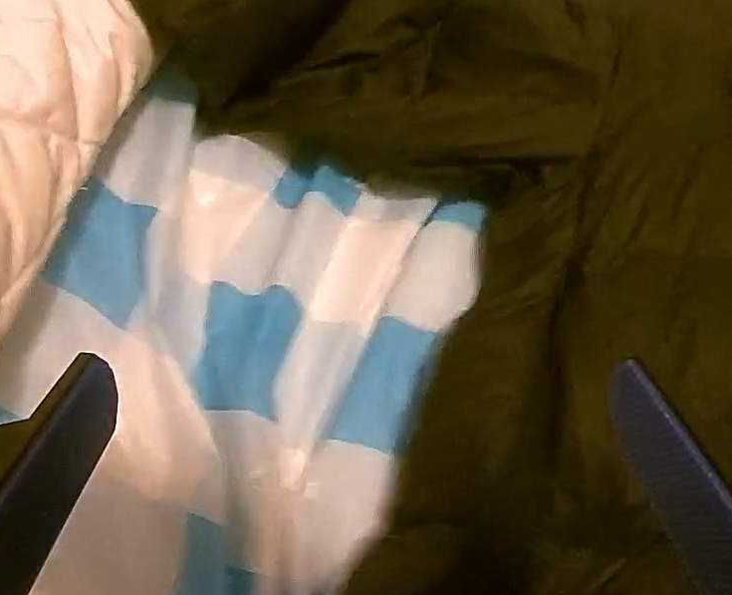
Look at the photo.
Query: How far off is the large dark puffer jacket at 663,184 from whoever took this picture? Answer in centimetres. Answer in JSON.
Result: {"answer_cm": 23.2}
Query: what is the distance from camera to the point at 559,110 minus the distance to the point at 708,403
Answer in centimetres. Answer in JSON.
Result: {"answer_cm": 7.5}
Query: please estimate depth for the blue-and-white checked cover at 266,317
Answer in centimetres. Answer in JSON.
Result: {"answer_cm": 24.9}
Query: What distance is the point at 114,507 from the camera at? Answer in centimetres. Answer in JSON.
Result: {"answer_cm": 19.8}
